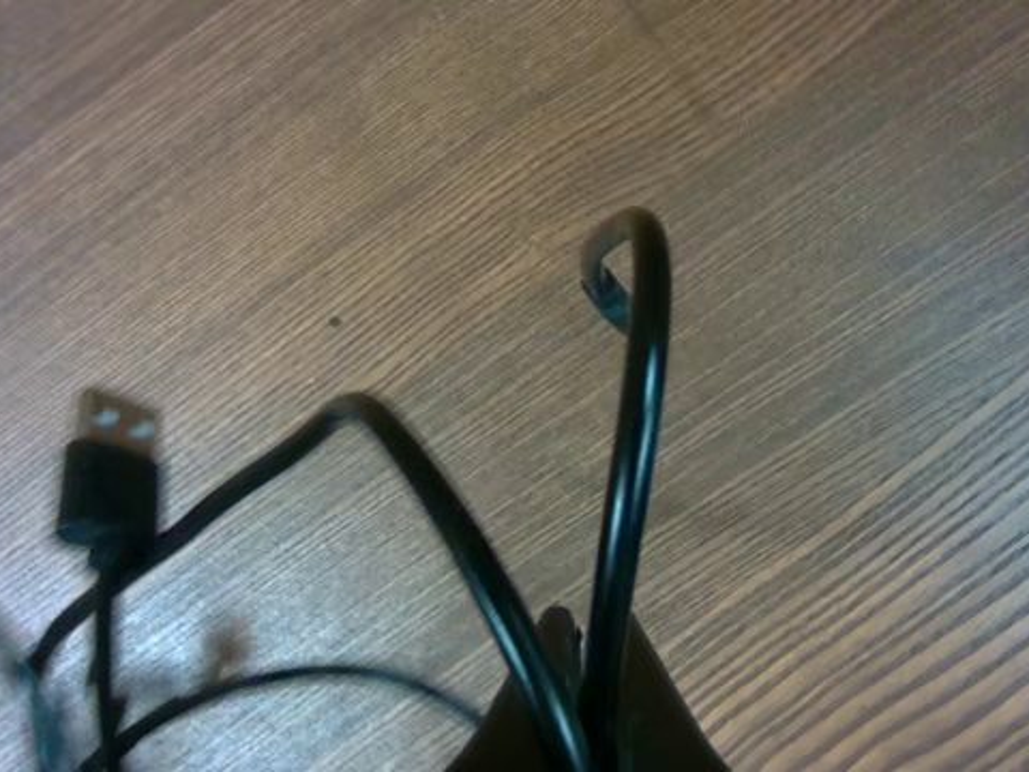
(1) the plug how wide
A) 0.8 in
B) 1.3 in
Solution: B) 1.3 in
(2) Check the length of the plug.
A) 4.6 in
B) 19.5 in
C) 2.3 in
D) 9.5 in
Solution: C) 2.3 in
